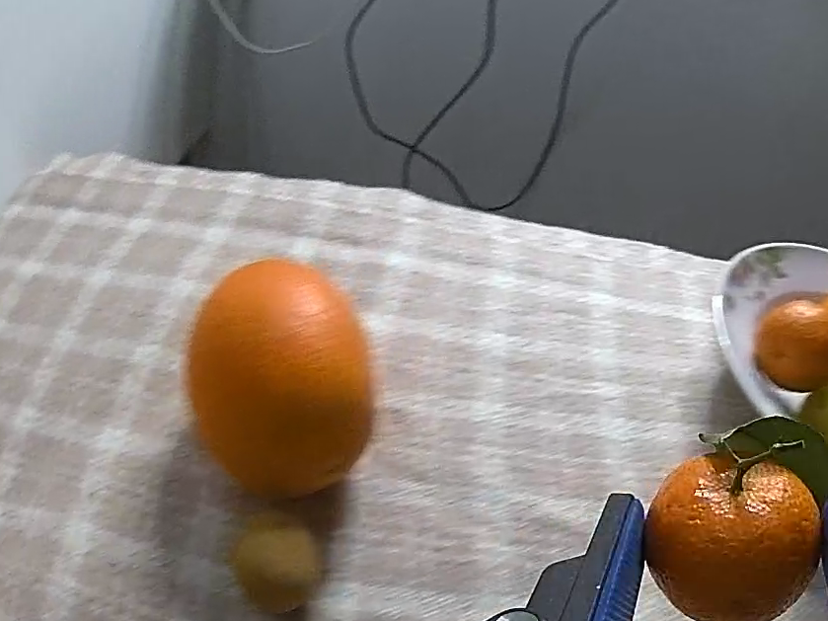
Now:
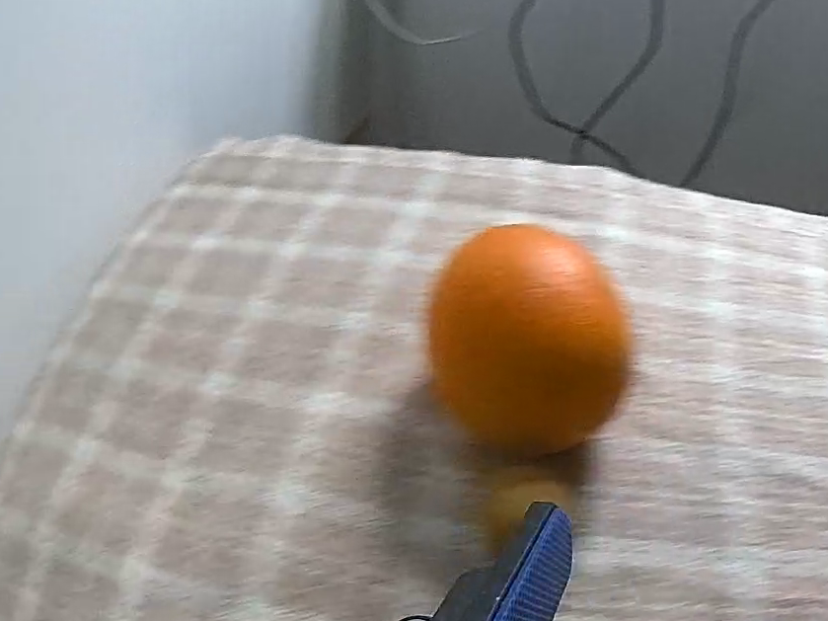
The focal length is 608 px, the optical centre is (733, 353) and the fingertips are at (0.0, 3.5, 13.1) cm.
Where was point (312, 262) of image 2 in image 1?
[116, 290]
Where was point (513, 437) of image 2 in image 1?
[260, 481]
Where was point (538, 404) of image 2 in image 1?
[274, 449]
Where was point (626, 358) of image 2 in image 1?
[372, 399]
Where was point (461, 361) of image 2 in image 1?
[210, 404]
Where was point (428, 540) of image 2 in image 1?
[195, 581]
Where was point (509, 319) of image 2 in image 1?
[249, 362]
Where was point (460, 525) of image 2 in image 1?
[222, 567]
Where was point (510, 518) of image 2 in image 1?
[256, 563]
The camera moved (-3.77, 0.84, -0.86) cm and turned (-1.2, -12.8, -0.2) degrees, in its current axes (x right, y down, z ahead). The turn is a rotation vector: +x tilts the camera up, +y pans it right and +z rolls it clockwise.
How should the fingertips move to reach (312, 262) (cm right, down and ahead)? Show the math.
Match in image 1: (116, 290)
Lens distortion: too large to triangulate
Estimated depth ≈ 20.9 cm
Right of the camera ≈ -17.7 cm
Down from the camera ≈ -3.9 cm
From the fingertips = (right, down, depth) - fingertips = (-17.7, -3.9, 20.9) - (0.0, 3.5, 13.1) = (-17.7, -7.4, 7.8) cm
Between the fingers? no
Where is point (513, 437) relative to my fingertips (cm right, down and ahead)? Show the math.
Match in image 1: (260, 481)
Lens distortion: too large to triangulate
Estimated depth ≈ 16.5 cm
Right of the camera ≈ -6.3 cm
Down from the camera ≈ 2.4 cm
From the fingertips = (right, down, depth) - fingertips = (-6.3, 2.4, 16.5) - (0.0, 3.5, 13.1) = (-6.3, -1.1, 3.4) cm
Between the fingers? no
